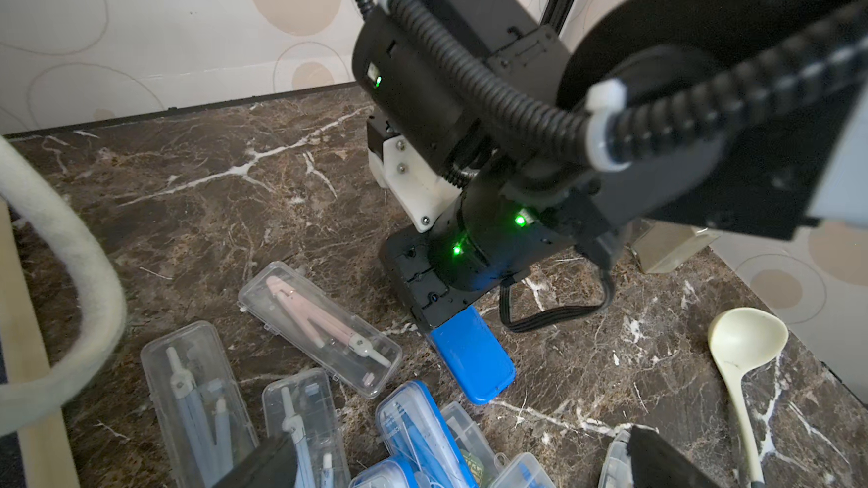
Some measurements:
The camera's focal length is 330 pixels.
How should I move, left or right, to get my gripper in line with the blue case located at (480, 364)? The answer is right.
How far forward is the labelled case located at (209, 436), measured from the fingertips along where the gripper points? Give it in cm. Approximately 8.8 cm.
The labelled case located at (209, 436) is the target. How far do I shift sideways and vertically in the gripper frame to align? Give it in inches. In the gripper's frame, pointing the fingers straight at the labelled case located at (209, 436) calls for a shift of 6.7 in left and 4.4 in down.
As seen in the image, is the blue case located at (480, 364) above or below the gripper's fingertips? In the image, the blue case located at (480, 364) is above the gripper's fingertips.
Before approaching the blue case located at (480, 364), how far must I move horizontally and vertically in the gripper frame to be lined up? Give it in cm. The in-plane displacement from the gripper axis to the blue case located at (480, 364) amounts to 1.6 cm right and 11.1 cm down.
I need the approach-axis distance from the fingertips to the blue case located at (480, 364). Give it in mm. 152 mm forward.
